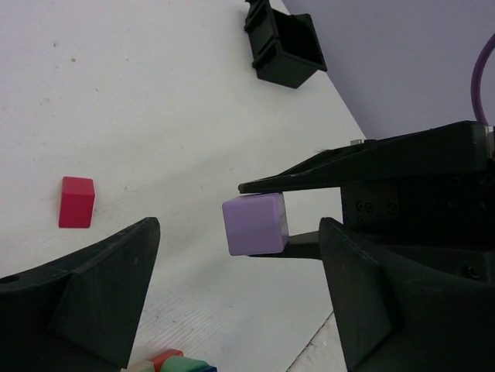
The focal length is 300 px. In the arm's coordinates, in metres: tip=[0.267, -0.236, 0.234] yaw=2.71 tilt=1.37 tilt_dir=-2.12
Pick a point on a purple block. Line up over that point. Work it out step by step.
Purple block: at (255, 218)
Spot straight below the gripper: (131, 300)
Offset right in the picture ≈ 0.013 m
Offset up in the picture ≈ 0.014 m
Picture right, in the arm's axes = (cos(yaw), sin(yaw)) = (cos(2.71), sin(2.71)) = (-0.908, 0.418)
Picture up, in the arm's axes = (-sin(yaw), cos(yaw)) = (-0.418, -0.908)
Move = offset right × picture right + offset up × picture up = 0.013 × (-0.908, 0.418) + 0.014 × (-0.418, -0.908) = (-0.018, -0.007) m
Goal = tip + move = (0.267, -0.236) + (-0.018, -0.007) = (0.249, -0.243) m
Length of the move = √((-0.018)² + (-0.007)²) = 0.019 m
Lined up before moving (within 0.02 m)? 0.019 < 0.02, so yes
